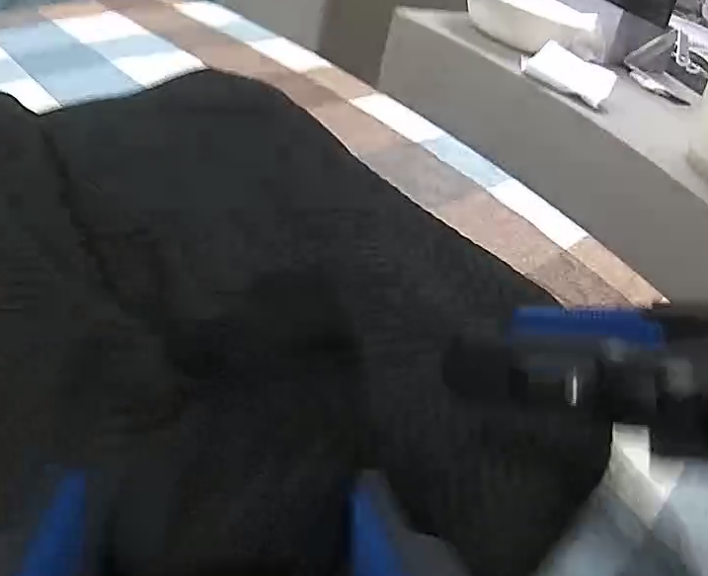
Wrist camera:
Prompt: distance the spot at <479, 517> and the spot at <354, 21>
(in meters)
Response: 0.944 m

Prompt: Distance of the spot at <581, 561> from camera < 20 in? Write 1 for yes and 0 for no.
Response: 1

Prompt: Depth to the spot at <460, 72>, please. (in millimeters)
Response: 553 mm

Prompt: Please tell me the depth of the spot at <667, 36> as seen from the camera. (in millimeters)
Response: 627 mm

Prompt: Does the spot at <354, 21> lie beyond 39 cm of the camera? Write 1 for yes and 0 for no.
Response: 1

